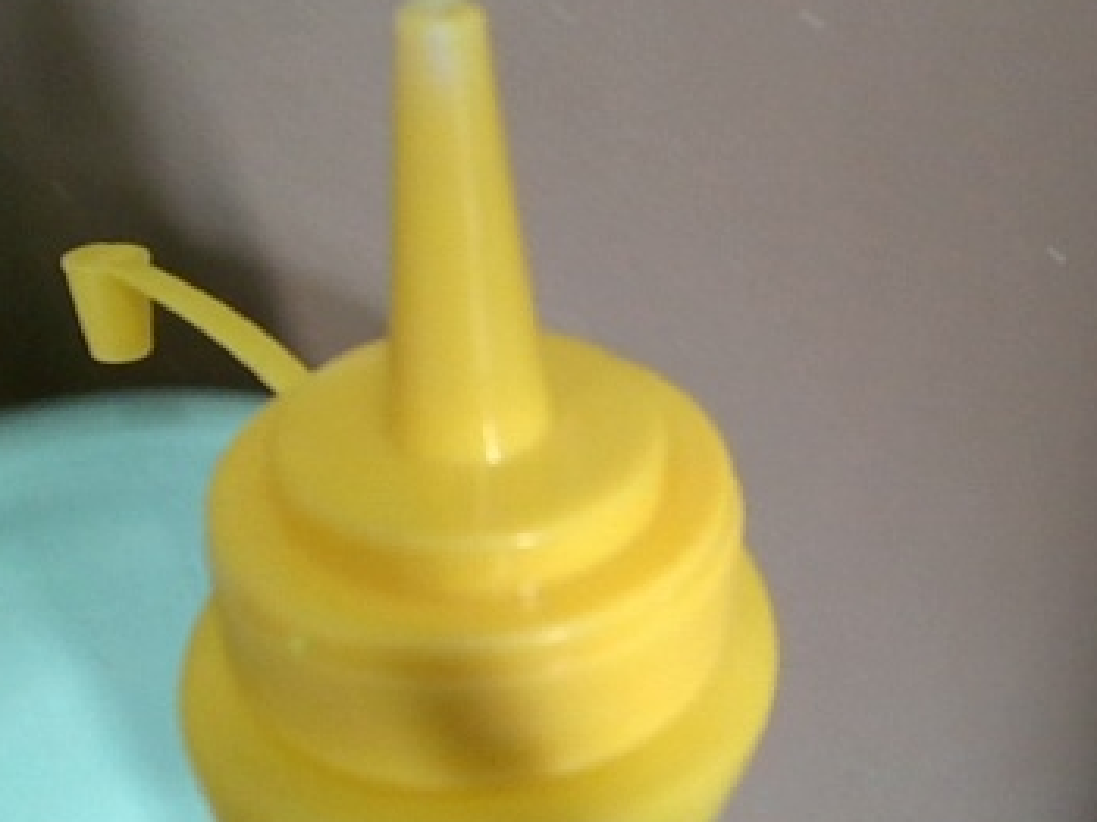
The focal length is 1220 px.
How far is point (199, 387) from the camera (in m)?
0.224
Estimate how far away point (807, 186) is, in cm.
26.2
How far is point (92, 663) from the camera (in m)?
0.242
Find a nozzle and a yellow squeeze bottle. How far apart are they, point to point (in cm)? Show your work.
Nozzle: at (468, 381), depth ≈ 7.9 cm
Yellow squeeze bottle: at (481, 666), depth ≈ 7.7 cm
Offset across the image ≈ 1.8 cm
Depth offset = 7.9 − 7.7 = 0.2 cm
Total distance = √(offset across the image² + depth offset²) = √(1.8² + 0.2²) = 1.8 cm
